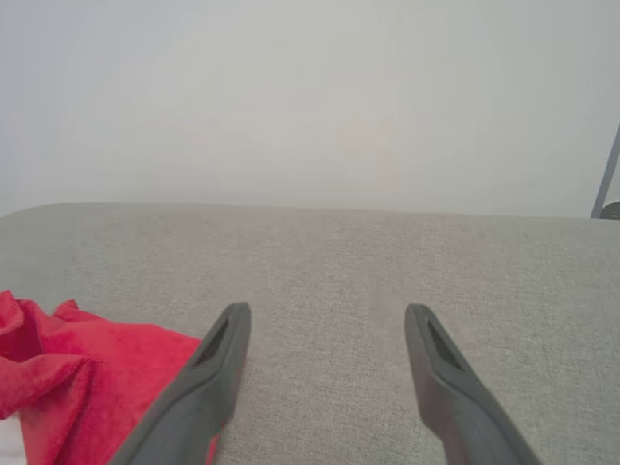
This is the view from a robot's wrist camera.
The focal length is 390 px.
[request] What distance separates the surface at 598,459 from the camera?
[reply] 20.7 centimetres
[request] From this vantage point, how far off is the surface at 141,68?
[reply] 64.1 centimetres
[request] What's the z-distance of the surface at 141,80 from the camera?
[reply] 65.3 centimetres
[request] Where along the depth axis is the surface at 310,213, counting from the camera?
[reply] 48.3 centimetres
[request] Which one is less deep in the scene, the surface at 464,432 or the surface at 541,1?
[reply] the surface at 464,432
